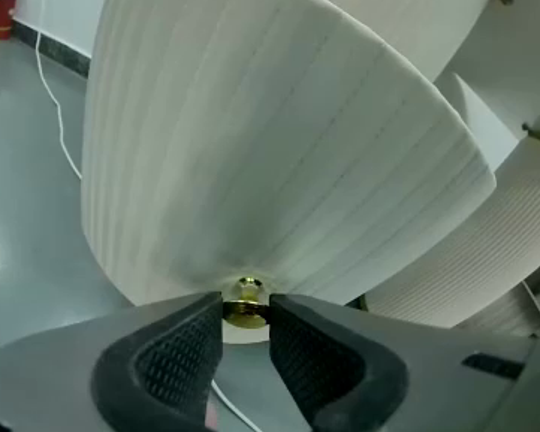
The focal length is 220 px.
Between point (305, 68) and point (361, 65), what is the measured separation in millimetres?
19

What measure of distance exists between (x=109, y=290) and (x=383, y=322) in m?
0.473

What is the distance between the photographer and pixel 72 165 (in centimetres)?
45.1

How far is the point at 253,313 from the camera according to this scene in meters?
0.113

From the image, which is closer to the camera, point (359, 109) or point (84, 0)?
point (359, 109)

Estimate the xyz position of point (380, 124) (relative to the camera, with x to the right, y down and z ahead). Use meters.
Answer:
(0.040, -0.031, 0.072)

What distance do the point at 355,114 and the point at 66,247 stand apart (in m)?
0.541

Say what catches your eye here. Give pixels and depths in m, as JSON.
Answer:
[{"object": "small brass knob", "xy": [246, 302], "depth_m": 0.112}]

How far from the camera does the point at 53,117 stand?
0.486m

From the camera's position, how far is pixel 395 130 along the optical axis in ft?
0.238

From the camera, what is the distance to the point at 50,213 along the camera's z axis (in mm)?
367

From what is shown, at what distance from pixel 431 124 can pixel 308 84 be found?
47 millimetres

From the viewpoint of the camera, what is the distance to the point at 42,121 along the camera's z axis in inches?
17.98

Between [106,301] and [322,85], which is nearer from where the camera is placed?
[322,85]

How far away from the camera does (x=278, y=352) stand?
112 millimetres

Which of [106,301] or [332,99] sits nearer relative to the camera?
[332,99]

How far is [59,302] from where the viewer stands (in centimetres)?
30.2

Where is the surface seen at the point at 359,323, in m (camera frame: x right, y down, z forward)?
(0.033, 0.040, 0.079)
